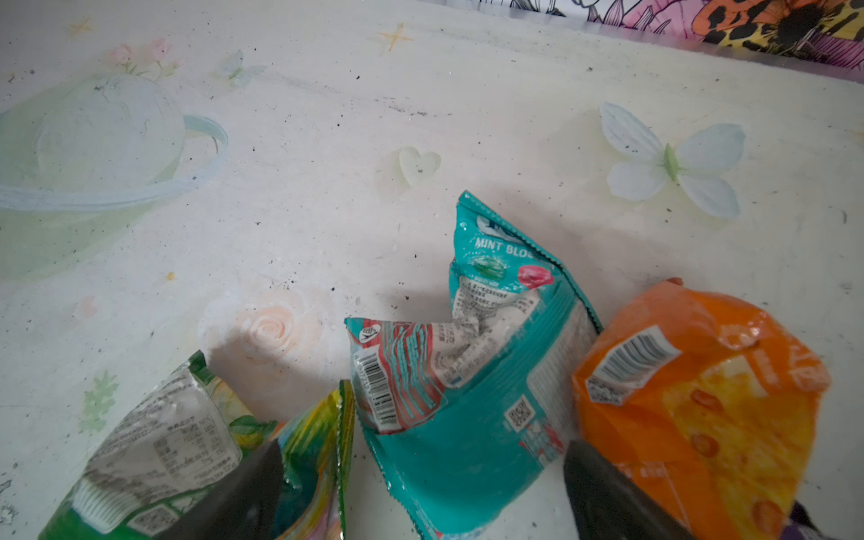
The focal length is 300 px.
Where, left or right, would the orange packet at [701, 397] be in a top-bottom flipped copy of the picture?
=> Right
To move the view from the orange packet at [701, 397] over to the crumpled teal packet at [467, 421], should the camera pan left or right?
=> Left
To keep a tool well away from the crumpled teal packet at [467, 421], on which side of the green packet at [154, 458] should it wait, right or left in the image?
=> Left
